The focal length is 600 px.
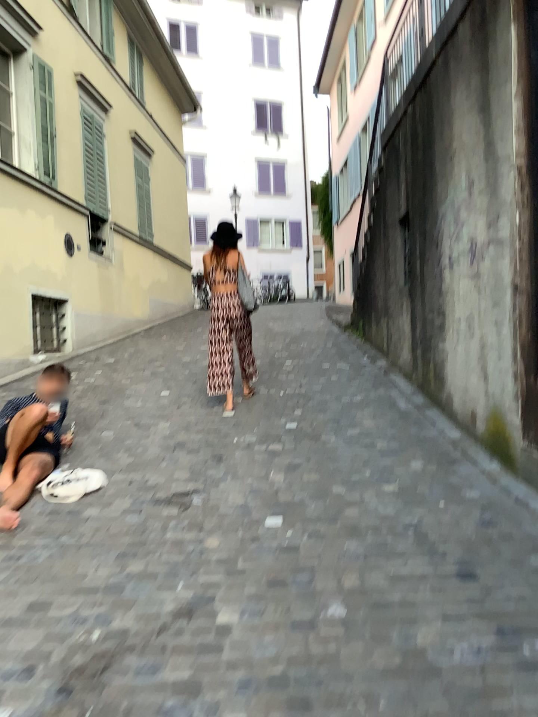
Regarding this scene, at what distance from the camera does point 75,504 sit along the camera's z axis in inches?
130

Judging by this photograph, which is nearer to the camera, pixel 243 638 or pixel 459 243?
pixel 243 638

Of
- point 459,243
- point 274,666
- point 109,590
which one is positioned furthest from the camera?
point 459,243

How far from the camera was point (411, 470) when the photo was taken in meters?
3.81

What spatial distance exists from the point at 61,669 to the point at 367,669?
3.27 ft

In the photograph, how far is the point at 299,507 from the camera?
328 centimetres

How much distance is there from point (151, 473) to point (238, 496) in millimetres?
657

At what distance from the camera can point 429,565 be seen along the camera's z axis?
2.65 meters

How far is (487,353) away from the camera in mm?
3822

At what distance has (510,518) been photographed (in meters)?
3.09

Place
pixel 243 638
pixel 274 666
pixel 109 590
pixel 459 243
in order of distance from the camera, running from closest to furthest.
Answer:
pixel 274 666 → pixel 243 638 → pixel 109 590 → pixel 459 243

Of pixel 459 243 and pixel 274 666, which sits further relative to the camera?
pixel 459 243

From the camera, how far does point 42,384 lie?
4.15 m

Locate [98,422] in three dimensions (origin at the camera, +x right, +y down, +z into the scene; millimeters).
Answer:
(-1361, 580, 4781)

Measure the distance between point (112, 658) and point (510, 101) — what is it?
3369 mm

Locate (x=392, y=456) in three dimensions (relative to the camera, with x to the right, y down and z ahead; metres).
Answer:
(0.85, 0.73, 4.08)

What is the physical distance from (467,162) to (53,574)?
363 centimetres

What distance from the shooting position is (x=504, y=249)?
3564 mm

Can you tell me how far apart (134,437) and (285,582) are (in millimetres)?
2252

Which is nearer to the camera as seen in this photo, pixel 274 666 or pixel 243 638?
pixel 274 666

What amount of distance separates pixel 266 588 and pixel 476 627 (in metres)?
0.82

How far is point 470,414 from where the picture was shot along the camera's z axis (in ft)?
13.5

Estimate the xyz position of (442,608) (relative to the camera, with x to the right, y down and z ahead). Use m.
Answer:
(0.68, 1.00, 2.32)
